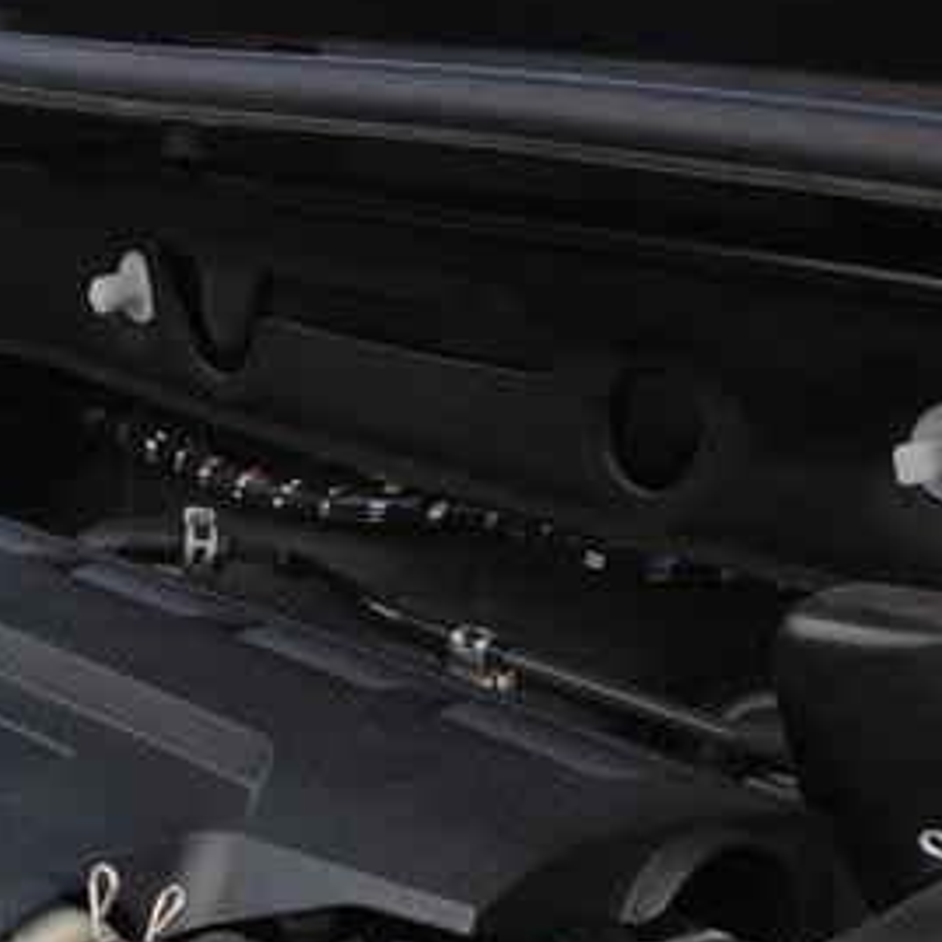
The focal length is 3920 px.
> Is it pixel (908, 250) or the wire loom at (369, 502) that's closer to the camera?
pixel (908, 250)
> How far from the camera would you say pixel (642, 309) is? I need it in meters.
approx. 1.213 m
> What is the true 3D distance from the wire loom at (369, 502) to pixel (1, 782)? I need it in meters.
approx. 0.257 m
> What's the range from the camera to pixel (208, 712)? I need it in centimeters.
approx. 119.6 cm
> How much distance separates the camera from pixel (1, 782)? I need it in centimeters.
approx. 117.0 cm
